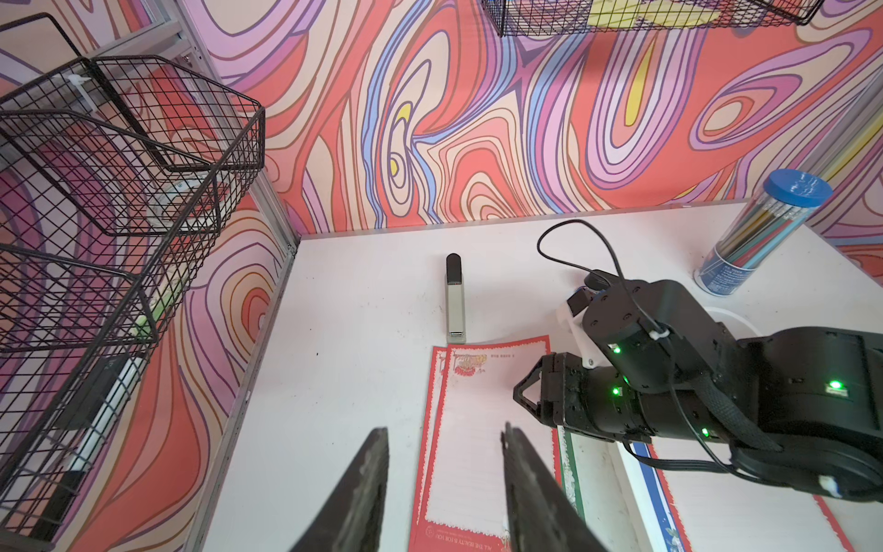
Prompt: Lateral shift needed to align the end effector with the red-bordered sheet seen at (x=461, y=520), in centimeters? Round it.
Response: 2 cm right

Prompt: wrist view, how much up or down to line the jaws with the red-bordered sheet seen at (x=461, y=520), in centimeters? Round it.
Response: 33 cm down

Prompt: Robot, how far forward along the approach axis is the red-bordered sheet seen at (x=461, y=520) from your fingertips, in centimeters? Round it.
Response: 14 cm

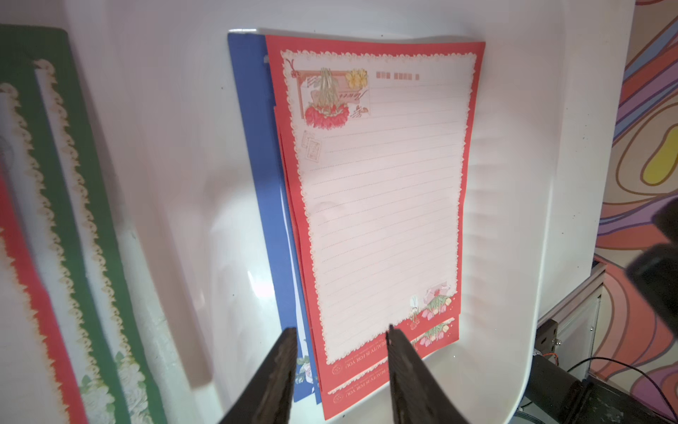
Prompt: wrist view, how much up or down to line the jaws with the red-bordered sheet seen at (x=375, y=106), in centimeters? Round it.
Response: 7 cm up

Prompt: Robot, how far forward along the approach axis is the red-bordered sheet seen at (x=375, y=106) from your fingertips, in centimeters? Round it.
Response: 13 cm

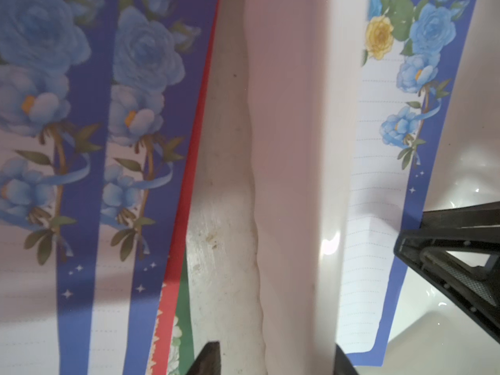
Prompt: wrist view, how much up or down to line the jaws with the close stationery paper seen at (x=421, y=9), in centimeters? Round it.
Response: 11 cm up

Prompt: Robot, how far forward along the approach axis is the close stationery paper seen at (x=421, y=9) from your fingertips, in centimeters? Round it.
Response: 9 cm

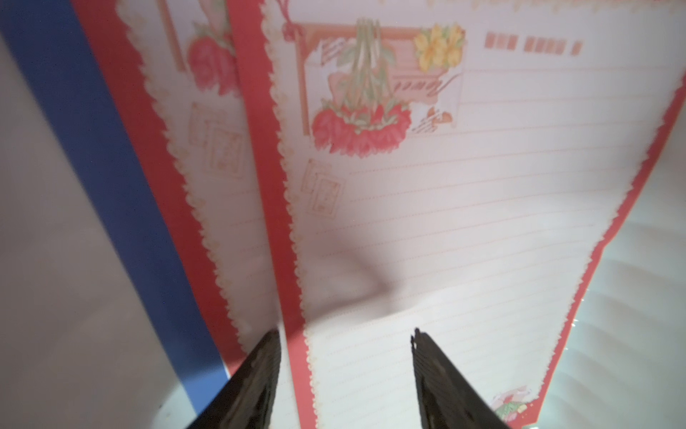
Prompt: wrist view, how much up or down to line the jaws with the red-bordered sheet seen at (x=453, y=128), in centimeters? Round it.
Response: 7 cm up

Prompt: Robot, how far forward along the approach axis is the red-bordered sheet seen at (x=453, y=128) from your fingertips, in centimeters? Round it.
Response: 2 cm

